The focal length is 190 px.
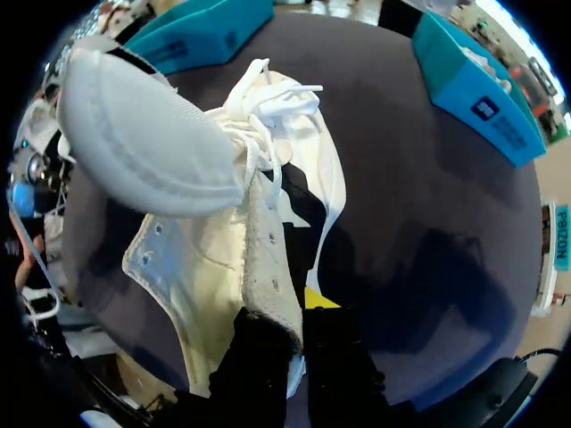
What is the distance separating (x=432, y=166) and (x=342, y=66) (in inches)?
9.28

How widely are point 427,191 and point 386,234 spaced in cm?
9.5

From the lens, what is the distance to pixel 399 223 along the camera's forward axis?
0.711ft

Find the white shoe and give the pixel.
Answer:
(204, 259)

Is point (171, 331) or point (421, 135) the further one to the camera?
point (421, 135)

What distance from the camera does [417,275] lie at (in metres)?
0.207

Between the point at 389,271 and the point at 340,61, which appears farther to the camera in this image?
the point at 340,61

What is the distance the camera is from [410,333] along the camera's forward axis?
0.643 ft

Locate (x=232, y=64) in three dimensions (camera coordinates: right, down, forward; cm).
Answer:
(-12.9, -30.5, 25.9)

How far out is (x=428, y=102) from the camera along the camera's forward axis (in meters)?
0.241

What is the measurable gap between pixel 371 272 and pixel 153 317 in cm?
33.9

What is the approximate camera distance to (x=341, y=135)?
0.763ft

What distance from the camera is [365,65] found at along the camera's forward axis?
25.3 cm

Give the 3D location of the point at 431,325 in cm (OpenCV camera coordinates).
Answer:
(20.1, 16.0, 19.5)

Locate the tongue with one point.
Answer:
(144, 133)

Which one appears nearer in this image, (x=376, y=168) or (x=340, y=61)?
(x=376, y=168)

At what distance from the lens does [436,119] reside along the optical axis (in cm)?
23.6

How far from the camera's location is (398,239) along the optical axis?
0.214 meters

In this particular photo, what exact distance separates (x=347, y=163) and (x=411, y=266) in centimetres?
16.0

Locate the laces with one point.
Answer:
[267,99]
